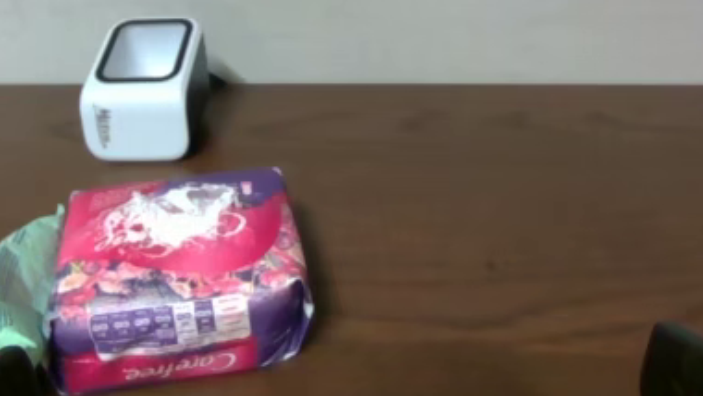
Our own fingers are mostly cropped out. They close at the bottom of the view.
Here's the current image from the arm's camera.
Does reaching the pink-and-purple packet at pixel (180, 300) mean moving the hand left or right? left
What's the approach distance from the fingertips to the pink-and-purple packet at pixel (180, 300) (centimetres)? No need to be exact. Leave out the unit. 16
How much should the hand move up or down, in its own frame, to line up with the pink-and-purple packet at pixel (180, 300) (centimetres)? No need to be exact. 10 down
